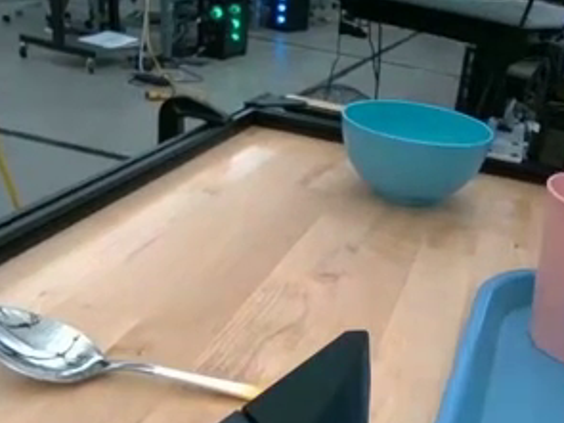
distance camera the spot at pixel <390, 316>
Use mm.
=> 422
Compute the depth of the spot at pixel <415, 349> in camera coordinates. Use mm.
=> 386
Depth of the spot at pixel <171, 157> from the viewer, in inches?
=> 25.6
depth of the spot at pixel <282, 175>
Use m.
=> 0.658
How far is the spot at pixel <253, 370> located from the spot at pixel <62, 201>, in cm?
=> 24.3
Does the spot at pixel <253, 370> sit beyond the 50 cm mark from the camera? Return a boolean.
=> False
